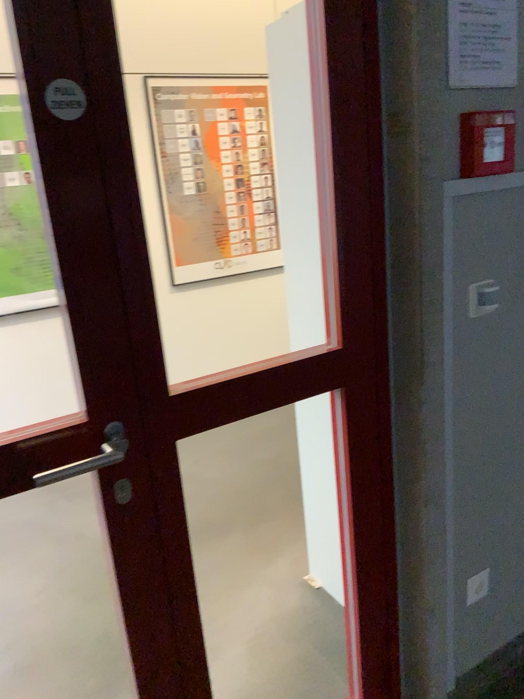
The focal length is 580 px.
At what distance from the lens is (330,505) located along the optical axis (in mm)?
1832

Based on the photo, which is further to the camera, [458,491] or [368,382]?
[458,491]

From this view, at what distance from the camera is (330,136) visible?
1.16 m

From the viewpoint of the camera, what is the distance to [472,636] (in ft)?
5.49

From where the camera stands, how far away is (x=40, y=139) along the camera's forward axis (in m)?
0.88

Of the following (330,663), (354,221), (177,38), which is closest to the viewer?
(354,221)

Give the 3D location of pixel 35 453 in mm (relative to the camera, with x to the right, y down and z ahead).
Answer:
(-377, 187, 975)

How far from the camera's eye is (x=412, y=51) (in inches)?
45.7

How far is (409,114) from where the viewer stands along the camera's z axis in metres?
1.17

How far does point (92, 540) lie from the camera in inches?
99.6

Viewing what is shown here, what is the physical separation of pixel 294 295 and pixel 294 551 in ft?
3.70

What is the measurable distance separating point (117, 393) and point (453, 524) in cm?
99

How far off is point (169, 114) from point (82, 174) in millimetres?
3043

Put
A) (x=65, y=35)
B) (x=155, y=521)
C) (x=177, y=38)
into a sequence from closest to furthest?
(x=65, y=35) → (x=155, y=521) → (x=177, y=38)

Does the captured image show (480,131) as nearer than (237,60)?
Yes

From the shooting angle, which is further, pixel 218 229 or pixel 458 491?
pixel 218 229

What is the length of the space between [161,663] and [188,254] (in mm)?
3014

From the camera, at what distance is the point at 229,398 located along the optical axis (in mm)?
1141

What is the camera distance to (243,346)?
4363mm

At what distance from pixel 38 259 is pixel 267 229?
1643 millimetres

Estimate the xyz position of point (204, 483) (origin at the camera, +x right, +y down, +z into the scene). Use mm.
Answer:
(-288, 727, 2992)

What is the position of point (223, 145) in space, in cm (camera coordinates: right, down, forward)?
(-25, -133, 393)

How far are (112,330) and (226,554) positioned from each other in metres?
1.67
